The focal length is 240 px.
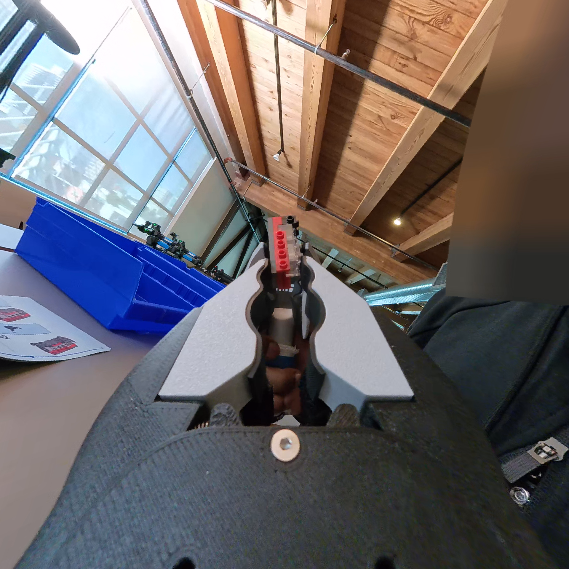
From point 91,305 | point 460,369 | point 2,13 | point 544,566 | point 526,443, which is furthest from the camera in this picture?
point 2,13

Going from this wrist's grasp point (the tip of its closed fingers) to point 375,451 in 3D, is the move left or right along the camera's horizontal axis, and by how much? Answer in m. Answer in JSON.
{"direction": "right", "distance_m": 0.019}

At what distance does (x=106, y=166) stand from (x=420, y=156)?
152.30 inches

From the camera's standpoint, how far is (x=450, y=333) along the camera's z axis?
284 mm

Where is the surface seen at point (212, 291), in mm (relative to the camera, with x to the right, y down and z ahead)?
(-158, 16, 520)

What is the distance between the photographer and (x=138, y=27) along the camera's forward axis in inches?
95.99

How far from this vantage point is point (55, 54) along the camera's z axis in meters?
2.032

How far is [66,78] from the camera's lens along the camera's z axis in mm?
2172

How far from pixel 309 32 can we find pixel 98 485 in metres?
2.997

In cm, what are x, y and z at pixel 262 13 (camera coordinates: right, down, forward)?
(-22.0, -274.1, 241.1)

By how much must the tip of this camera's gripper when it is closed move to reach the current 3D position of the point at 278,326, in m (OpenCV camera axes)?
(-0.007, 0.060, 0.093)

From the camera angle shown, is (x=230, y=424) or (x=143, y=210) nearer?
(x=230, y=424)

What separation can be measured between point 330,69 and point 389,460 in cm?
330.1

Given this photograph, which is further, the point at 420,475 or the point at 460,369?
the point at 460,369

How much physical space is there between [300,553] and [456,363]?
279 millimetres

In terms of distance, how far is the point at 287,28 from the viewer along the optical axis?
2.420 m

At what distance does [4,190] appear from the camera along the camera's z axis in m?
2.112

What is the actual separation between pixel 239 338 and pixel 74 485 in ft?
0.157

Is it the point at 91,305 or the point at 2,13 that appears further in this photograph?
the point at 2,13

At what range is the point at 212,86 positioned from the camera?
339.2 centimetres

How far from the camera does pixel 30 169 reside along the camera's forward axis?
7.471 ft

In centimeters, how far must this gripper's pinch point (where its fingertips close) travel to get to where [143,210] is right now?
443.9

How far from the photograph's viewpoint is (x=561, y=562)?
0.126 metres

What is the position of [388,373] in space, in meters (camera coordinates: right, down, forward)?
(0.030, 0.026, 0.069)

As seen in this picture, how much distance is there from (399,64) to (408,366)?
3098mm

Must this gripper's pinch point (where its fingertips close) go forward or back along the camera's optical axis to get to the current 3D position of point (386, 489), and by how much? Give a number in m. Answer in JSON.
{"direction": "back", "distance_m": 0.108}

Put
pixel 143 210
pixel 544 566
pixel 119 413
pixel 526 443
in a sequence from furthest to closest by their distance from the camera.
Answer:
pixel 143 210 → pixel 526 443 → pixel 119 413 → pixel 544 566
